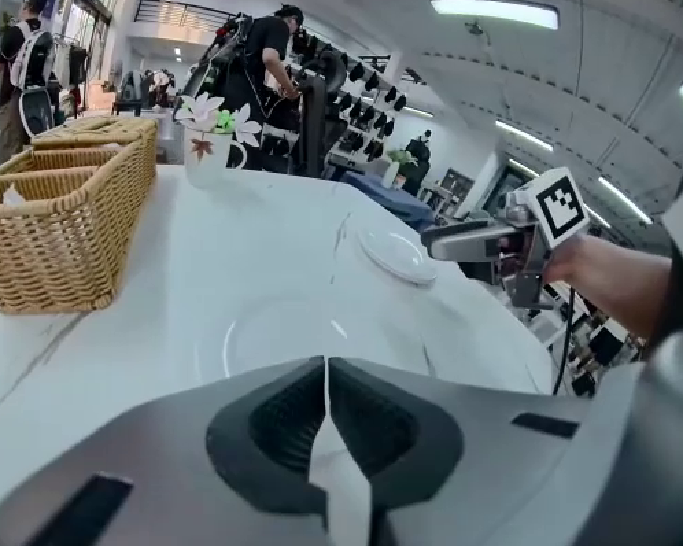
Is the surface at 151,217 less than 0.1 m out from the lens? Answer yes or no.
No
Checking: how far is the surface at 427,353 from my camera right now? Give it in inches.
8 in
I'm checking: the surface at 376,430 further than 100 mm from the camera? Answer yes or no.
No
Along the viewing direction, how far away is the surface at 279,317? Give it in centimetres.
18 cm
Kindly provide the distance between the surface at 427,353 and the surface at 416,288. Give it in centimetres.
11 cm
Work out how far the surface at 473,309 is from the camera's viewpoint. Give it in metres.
0.33 m
